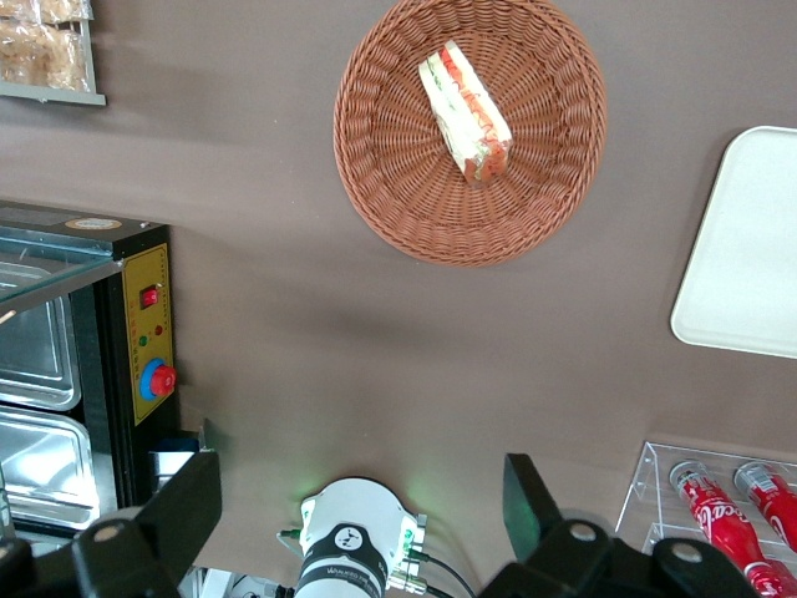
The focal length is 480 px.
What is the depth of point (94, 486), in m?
0.683
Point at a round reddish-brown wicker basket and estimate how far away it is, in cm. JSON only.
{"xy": [374, 187], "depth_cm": 57.9}
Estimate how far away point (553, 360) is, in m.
0.659
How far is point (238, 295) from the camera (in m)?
0.680
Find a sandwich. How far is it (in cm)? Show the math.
Pixel: (465, 110)
Endpoints: (435, 53), (496, 174)
Apparent span = √((496 - 435)² + (174 - 53)²) = 136 px
Real span ≈ 14.5 cm
Depth = focal length × real span / apparent span = 480 × 14.5 / 136 = 51.2 cm
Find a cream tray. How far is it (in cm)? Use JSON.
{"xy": [749, 249], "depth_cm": 57.9}
